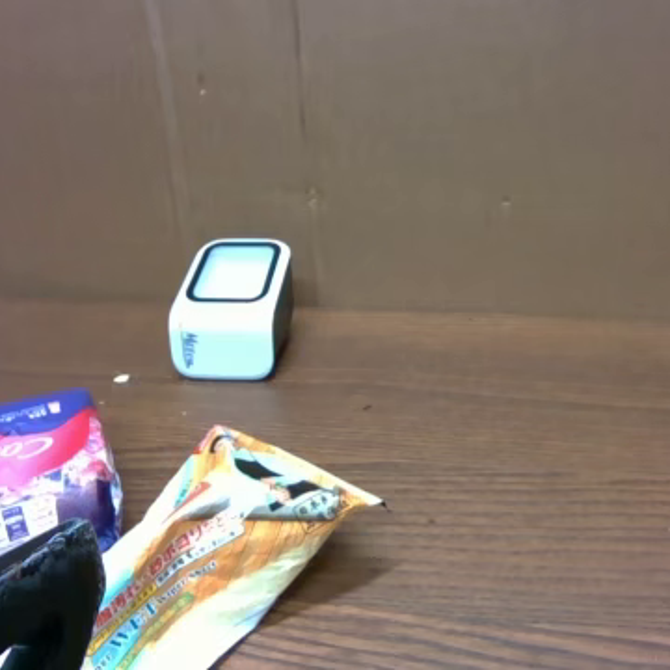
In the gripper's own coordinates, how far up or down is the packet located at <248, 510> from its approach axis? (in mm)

131 millimeters down

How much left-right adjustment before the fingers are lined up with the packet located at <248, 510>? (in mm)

70 millimeters left

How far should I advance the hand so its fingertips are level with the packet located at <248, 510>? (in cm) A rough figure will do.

approx. 16 centimeters

